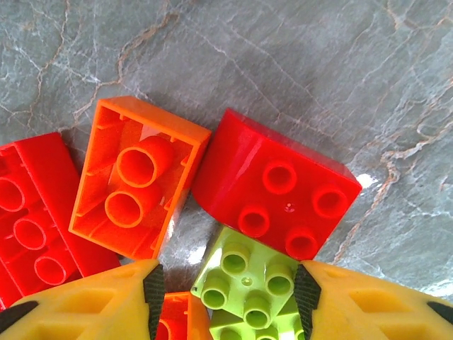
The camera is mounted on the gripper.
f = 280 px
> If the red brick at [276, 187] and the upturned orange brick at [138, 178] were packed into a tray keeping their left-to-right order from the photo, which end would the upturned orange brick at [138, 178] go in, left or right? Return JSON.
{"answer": "left"}
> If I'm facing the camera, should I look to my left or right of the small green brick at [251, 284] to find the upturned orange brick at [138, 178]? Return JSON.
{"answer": "right"}
